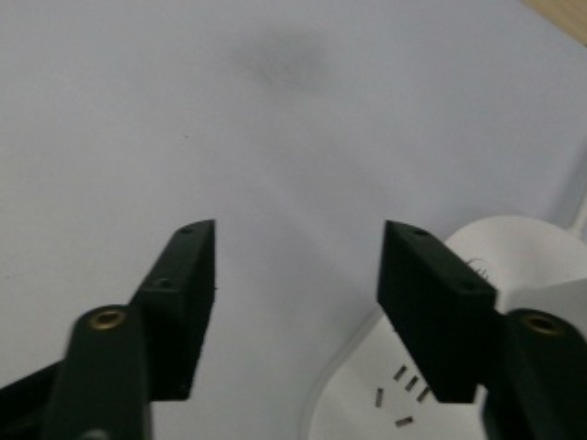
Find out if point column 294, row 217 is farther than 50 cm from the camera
No
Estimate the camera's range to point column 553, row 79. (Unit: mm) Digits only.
273
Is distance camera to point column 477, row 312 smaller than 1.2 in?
No
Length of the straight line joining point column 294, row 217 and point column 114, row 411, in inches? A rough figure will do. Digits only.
7
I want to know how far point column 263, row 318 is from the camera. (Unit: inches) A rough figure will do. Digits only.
8
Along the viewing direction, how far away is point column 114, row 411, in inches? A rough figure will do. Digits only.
2
